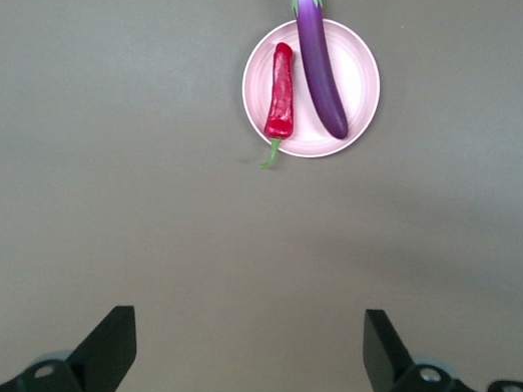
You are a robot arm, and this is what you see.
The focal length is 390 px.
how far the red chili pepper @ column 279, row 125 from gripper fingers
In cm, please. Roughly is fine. That's about 42 cm.
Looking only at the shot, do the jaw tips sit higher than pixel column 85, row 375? Yes.
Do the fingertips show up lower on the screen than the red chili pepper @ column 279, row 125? Yes.
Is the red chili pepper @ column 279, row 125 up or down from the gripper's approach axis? The gripper should go up.
